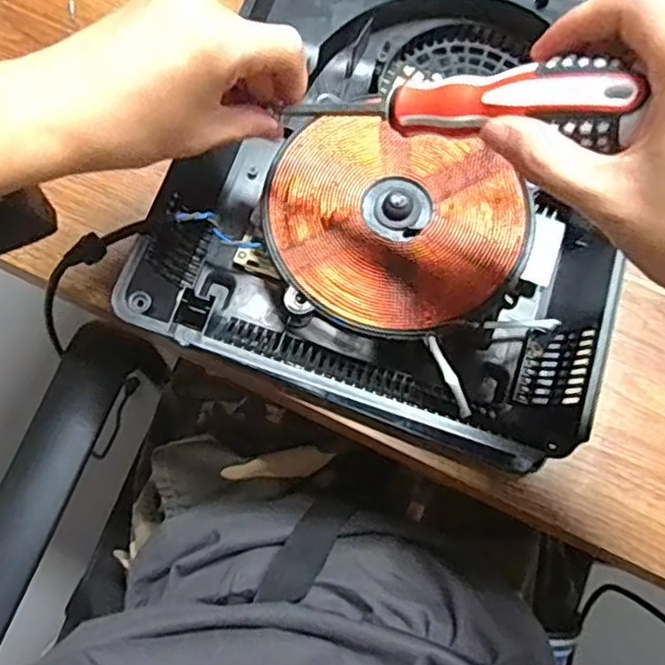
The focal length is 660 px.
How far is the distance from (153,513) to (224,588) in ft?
0.39

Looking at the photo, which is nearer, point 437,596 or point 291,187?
point 291,187

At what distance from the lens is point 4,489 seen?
0.46m

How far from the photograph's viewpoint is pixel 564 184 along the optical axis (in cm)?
26.8

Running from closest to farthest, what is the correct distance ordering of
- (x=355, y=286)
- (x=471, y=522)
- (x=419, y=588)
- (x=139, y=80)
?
(x=139, y=80) → (x=355, y=286) → (x=419, y=588) → (x=471, y=522)

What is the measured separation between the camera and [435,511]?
53.4 cm

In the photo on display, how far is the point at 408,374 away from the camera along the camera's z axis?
16.11 inches

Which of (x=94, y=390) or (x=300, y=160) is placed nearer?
(x=300, y=160)

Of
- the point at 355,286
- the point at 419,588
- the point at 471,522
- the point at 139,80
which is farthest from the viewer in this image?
the point at 471,522

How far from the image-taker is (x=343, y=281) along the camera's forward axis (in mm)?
388

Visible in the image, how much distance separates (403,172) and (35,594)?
1.754 feet

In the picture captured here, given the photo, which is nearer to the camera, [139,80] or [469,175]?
[139,80]

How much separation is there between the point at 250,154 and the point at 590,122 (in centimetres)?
23.7

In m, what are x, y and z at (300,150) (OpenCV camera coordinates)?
(-0.021, -0.111, 0.411)

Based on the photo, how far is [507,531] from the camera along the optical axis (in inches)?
20.74

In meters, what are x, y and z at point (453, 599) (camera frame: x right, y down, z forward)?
(0.086, 0.192, 0.475)

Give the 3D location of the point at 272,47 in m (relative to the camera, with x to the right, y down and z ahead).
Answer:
(-0.028, -0.129, 0.306)

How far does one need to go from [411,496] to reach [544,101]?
1.081 ft

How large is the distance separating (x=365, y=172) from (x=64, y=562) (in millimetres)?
497

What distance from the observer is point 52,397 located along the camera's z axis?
486mm

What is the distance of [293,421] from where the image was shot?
0.52m

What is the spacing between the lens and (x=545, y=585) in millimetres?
556

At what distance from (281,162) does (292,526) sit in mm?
259
